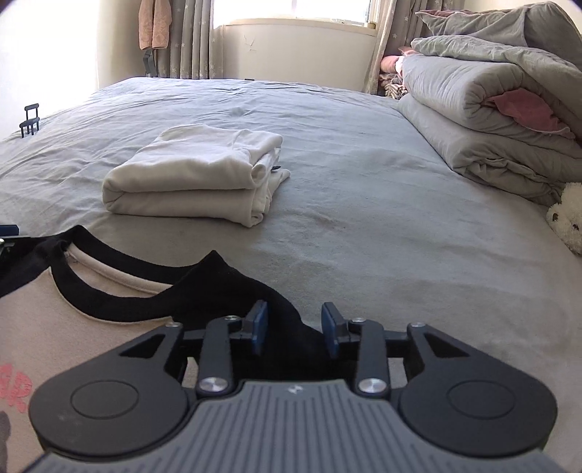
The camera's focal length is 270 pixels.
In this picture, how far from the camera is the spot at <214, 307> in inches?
5.7 inches.

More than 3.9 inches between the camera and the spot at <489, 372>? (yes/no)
No.

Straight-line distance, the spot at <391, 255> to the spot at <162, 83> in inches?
54.6 inches.

